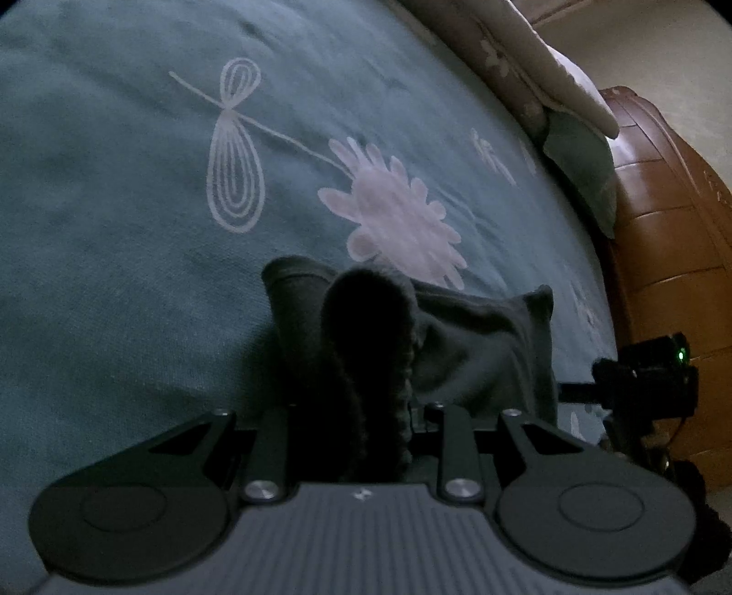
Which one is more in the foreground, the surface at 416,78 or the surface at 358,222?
The surface at 358,222
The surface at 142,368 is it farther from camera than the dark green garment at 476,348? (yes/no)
No
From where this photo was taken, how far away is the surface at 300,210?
181 mm
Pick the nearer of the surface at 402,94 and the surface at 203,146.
The surface at 203,146
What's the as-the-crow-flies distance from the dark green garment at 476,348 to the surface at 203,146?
193 mm
